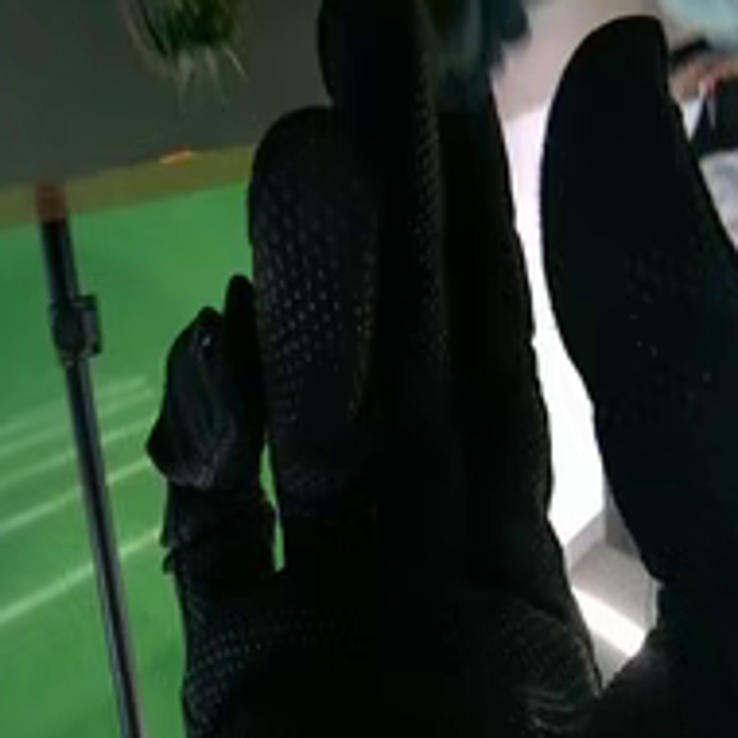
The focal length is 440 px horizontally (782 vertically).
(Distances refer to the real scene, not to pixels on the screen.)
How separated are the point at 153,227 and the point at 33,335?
1.017ft

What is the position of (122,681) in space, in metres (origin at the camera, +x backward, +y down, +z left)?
(-0.424, 0.168, 0.235)

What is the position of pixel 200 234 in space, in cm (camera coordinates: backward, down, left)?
(-121.9, -20.8, 46.6)

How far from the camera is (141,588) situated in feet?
3.938

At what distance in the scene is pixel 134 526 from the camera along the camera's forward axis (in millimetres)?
1174

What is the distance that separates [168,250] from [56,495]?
443 mm

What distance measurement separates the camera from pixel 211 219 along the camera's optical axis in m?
1.236

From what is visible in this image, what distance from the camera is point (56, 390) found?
3.629 feet

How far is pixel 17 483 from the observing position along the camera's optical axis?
1.081m

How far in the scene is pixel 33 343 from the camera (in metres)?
1.078

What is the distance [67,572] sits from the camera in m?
1.149

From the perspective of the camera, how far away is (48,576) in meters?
1.128

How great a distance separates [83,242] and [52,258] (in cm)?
82.8

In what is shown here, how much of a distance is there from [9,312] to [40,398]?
0.130 metres
